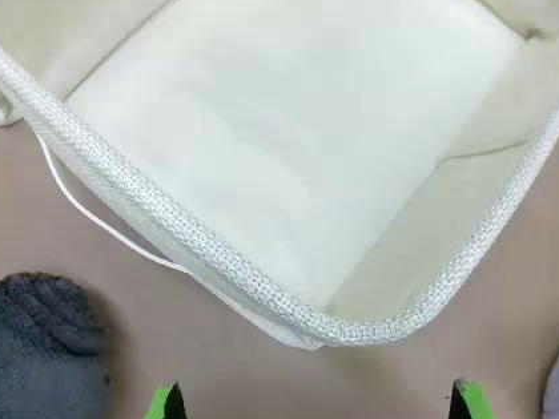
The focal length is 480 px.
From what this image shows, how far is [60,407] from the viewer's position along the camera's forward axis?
0.558 ft

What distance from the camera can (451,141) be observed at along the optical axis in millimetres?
279

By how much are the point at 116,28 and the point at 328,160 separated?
15.0cm

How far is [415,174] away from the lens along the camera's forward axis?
27.3 cm

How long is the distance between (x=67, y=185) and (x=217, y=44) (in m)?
0.123

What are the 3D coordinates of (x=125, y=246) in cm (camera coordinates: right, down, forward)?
(-8.4, 1.9, 25.2)

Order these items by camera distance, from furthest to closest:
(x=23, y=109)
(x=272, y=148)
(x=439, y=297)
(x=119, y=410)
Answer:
(x=272, y=148) → (x=119, y=410) → (x=23, y=109) → (x=439, y=297)

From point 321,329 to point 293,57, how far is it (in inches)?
8.36

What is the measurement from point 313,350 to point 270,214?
0.076m

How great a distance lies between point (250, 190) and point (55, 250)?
0.377 ft

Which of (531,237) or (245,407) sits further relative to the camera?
(531,237)

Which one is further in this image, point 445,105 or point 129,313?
point 445,105

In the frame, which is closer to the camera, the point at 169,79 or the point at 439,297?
the point at 439,297

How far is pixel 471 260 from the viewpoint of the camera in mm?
120

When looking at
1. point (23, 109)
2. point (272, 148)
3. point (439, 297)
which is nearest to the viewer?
point (439, 297)

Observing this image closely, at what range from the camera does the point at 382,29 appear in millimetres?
298

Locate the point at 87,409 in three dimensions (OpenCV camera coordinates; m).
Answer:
(-0.082, 0.081, 0.178)

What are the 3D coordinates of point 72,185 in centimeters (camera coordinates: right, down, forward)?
(-11.8, -1.5, 25.8)

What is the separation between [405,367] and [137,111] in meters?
0.211

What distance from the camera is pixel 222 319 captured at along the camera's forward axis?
24.6cm

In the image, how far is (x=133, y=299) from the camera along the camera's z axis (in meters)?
0.245

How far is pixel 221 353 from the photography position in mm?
242

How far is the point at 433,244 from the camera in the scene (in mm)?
157
